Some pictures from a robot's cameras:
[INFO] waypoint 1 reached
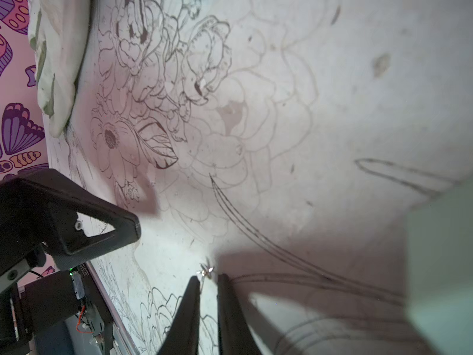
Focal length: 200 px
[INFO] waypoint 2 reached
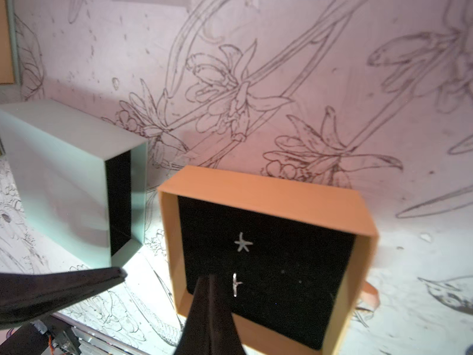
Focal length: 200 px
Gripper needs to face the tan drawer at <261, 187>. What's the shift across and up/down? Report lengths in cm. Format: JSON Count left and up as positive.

{"left_cm": -2.4, "up_cm": 4.0}

